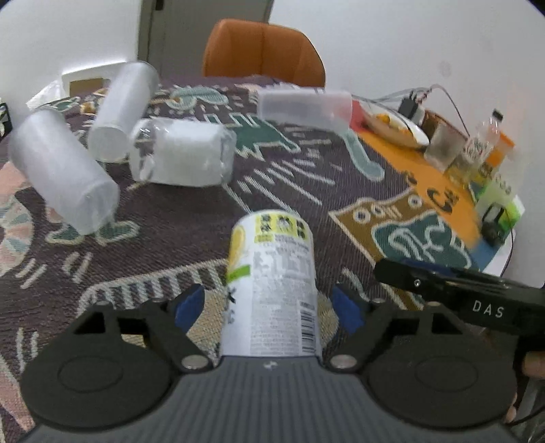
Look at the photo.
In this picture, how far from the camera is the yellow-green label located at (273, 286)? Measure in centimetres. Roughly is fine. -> 14 cm.
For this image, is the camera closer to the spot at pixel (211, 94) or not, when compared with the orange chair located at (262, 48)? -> yes
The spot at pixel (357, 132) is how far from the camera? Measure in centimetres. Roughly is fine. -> Maybe 50 cm.
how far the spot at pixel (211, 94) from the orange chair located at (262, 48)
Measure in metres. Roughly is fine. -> Just about 0.50 m.
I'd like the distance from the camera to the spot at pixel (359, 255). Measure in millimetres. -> About 246 mm.
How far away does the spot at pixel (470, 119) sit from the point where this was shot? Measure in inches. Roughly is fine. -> Roughly 23 in from the viewpoint.
